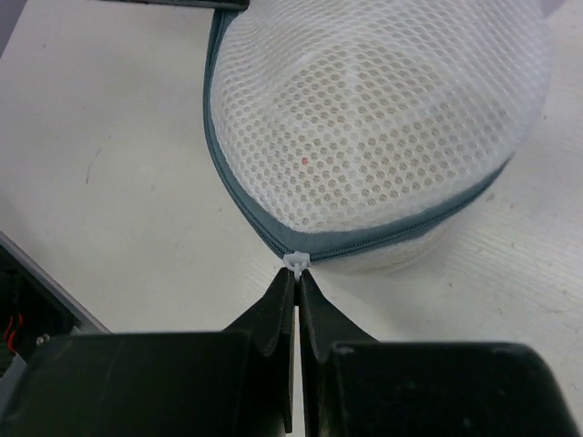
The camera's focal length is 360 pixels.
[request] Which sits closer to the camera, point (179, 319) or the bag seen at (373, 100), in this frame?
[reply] bag seen at (373, 100)
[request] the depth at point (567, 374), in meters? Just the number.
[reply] 0.221
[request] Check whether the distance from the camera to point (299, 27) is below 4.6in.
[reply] nope
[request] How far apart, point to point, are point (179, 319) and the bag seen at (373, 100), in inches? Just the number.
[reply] 10.8
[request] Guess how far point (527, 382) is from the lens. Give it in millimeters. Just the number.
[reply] 31
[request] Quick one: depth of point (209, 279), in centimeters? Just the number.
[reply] 32.5
